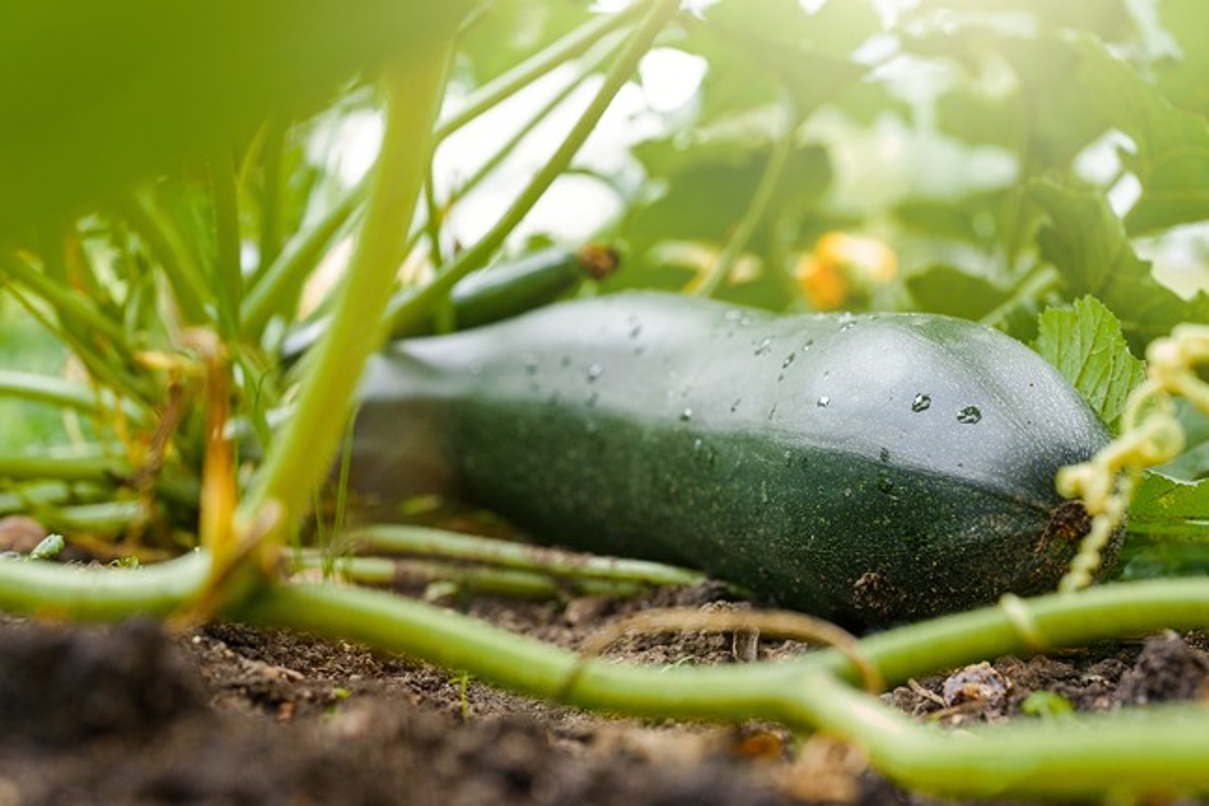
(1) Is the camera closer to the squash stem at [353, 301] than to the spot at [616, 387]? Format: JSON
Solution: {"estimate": true}
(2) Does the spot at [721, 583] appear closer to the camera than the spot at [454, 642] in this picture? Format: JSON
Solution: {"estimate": false}
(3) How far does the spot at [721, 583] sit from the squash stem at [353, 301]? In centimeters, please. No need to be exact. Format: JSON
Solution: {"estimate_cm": 25}
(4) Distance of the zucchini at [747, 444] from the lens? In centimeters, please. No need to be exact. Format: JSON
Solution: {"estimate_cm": 68}
